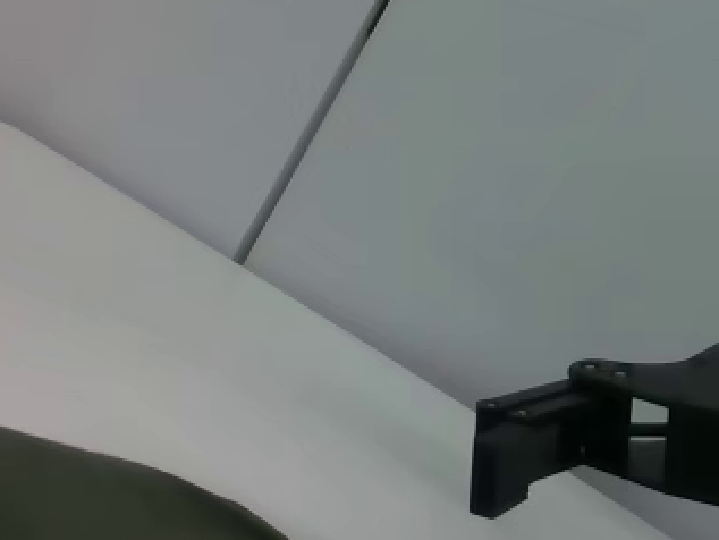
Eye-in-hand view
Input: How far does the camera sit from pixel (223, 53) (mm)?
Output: 856 mm
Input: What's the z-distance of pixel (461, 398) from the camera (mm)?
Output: 842 mm
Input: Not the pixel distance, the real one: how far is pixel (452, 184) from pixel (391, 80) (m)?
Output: 0.073 m
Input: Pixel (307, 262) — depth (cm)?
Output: 85.7 cm
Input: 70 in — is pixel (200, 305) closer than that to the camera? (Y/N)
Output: Y
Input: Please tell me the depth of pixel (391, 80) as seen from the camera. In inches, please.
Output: 32.7 in
